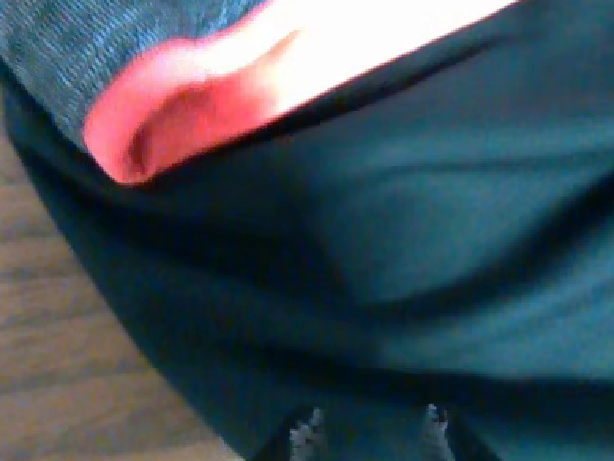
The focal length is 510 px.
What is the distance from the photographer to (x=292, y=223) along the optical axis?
0.420 feet

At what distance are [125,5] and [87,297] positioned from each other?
6.2 centimetres

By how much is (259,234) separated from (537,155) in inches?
3.21

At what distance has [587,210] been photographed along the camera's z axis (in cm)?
14.1

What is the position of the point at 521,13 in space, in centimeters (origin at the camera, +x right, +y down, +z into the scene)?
(6.4, -6.5, 14.8)

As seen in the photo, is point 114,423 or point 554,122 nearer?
point 114,423

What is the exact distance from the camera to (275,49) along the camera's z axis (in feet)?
0.40

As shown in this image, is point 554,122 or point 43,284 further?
point 554,122

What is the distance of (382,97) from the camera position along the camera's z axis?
0.14 m

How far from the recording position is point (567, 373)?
13.4 cm

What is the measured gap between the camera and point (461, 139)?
5.34 inches

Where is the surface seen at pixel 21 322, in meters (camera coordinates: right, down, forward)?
(-0.061, 0.020, 0.119)

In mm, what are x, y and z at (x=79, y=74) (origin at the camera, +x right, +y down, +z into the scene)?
(-44, -30, 107)

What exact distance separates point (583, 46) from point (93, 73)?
13.6cm

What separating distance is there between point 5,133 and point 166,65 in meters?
0.04

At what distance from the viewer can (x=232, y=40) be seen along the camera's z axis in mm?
115

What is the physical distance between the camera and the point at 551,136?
5.53 inches

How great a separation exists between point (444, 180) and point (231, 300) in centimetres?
6.4

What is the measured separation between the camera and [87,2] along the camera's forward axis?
0.11 m

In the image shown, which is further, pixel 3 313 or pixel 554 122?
pixel 554 122
